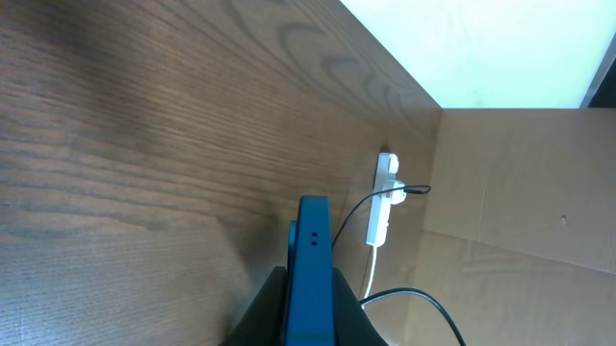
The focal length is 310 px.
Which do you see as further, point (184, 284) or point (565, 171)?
point (565, 171)

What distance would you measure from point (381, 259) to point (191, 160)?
598 millimetres

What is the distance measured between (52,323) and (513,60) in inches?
30.61

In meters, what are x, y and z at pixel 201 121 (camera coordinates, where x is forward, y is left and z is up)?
(0.322, 0.112, 0.054)

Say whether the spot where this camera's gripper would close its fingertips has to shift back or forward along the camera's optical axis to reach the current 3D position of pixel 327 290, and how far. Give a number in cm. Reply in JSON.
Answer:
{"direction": "back", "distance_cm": 2.1}

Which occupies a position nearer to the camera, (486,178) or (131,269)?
(131,269)

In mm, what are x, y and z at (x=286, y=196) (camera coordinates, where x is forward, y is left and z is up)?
(449, 35, -33)

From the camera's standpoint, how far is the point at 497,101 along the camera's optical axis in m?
0.872

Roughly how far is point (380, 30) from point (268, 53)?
0.926ft

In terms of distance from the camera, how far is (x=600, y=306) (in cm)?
76.1

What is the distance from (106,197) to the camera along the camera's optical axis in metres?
0.258

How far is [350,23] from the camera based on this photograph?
524 mm

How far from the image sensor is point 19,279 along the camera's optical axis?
22.1 cm

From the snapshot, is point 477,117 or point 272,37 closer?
point 272,37

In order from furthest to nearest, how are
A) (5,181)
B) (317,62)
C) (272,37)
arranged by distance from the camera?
(317,62)
(272,37)
(5,181)

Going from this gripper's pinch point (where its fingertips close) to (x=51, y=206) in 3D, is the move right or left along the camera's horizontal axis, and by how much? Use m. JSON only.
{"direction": "left", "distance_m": 0.191}

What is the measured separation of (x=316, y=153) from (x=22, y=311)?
37.2cm

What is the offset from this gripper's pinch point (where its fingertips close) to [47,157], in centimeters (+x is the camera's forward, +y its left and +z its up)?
(12.8, 18.9, 4.6)

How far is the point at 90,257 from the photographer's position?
25.5 cm

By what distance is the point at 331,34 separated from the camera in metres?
0.483

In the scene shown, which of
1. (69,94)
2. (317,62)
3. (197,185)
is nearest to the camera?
(69,94)

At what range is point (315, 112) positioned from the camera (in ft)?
1.571

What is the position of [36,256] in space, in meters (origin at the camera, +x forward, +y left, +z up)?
(0.226, 0.200, -0.060)

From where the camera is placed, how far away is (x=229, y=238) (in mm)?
374

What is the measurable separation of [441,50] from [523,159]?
1.595 ft

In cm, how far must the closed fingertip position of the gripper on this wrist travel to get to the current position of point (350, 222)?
53.9

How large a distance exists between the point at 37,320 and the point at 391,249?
0.736 m
